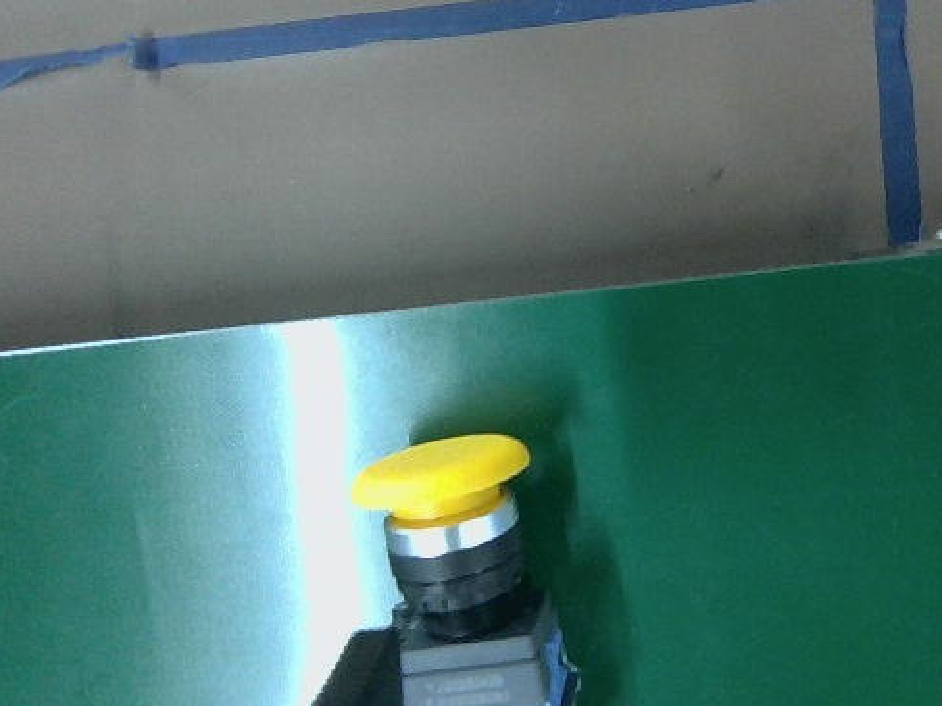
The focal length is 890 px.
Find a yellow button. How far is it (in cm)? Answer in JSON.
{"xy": [446, 481], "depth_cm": 19.4}
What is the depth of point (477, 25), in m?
0.28
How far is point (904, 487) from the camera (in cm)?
20.8
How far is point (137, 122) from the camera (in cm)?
29.4
